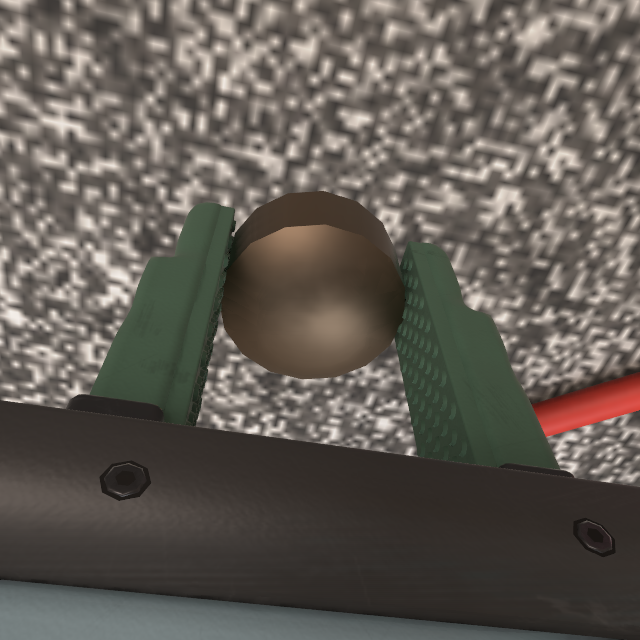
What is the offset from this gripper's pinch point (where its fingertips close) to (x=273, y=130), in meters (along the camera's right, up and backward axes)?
(-0.018, 0.064, -0.097)

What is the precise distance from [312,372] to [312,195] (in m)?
0.043

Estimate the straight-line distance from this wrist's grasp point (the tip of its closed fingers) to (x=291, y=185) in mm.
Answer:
120

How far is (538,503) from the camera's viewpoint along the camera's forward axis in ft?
0.221

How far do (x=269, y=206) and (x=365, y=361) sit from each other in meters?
0.044

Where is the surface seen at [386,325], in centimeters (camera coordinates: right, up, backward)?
(1.6, -0.1, -13.9)

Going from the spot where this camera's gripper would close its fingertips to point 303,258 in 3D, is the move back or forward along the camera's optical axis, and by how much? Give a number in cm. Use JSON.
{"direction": "back", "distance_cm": 2.5}

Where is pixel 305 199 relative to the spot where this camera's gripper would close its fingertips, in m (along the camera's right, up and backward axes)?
(-0.002, 0.012, 0.014)

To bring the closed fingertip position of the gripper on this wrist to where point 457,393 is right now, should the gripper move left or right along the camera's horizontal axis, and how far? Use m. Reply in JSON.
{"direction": "right", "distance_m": 0.025}

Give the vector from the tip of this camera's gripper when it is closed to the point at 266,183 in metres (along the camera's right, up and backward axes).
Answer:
(-0.023, 0.045, -0.111)

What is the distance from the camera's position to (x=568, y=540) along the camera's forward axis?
6.4 cm

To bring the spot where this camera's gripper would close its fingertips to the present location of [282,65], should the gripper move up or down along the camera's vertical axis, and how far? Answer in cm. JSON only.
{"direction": "up", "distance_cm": 8.5}

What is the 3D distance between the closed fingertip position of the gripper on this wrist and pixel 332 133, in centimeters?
11.7

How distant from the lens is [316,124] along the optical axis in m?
0.248

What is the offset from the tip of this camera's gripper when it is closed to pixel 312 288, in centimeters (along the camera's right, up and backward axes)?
(0.0, -0.9, 2.3)

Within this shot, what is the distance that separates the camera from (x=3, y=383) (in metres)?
0.327

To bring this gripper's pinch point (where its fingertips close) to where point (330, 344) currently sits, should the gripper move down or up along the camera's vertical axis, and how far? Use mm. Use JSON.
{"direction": "down", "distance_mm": 22}

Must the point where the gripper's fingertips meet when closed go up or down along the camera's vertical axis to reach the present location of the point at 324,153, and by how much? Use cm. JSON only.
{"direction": "up", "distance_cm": 5.6}

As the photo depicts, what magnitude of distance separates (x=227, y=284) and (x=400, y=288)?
0.039 metres

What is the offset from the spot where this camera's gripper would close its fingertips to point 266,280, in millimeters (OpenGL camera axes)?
(-11, -7, 23)
